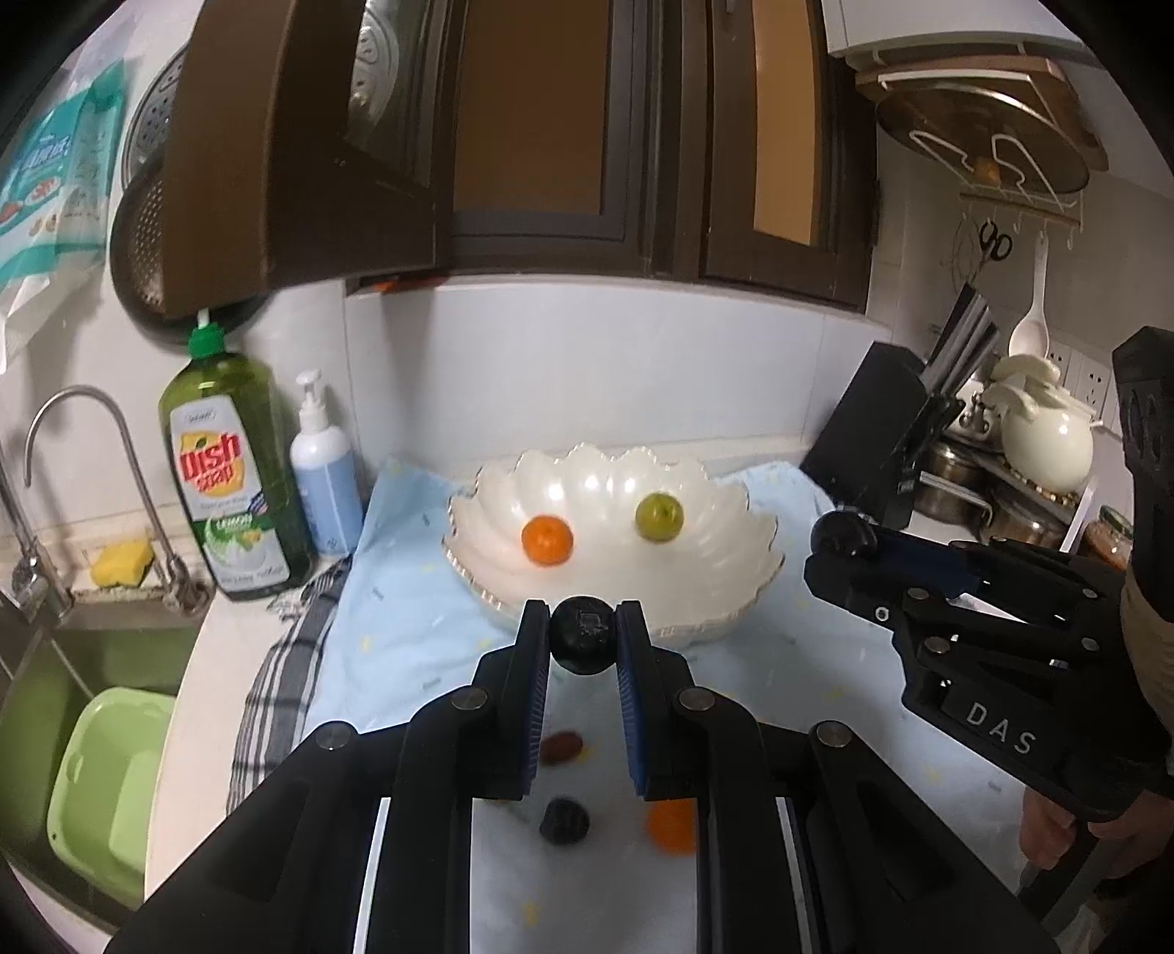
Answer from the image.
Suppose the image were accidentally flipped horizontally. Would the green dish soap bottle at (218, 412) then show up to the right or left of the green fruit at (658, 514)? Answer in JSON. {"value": "right"}
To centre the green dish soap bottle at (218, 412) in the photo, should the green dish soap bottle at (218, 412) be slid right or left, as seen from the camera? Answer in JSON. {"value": "right"}
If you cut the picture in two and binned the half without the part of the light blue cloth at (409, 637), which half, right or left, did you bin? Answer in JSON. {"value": "right"}
